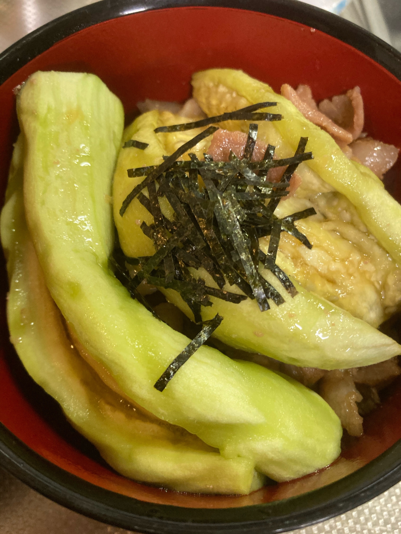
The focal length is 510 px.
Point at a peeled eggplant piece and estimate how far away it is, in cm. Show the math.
Position in the image: (120, 319)
Opposite edges: (17, 104), (277, 479)
Apparent size = sqrt((277 - 17)^2 + (479 - 104)^2) = 456 px
Actual size: about 11.8 cm
Depth = focal length * actual size / apparent size = 510 * 11.8 / 456 = 13.2 cm
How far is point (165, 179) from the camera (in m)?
0.139
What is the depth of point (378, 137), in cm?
18.3
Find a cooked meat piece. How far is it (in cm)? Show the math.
Position in the image: (238, 148)
Opposite edges: (212, 136), (300, 183)
Apparent size = sqrt((300 - 212)^2 + (183 - 136)^2) = 100 px
Actual size: about 2.9 cm
Depth = focal length * actual size / apparent size = 510 * 2.9 / 100 = 14.8 cm
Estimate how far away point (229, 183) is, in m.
0.139
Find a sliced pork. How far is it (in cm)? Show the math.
Position in the image: (315, 114)
Opposite edges: (281, 86), (350, 142)
Apparent size = sqrt((350 - 281)^2 + (142 - 86)^2) = 89 px
Actual size: about 3.0 cm
Depth = focal length * actual size / apparent size = 510 * 3.0 / 89 = 17.2 cm
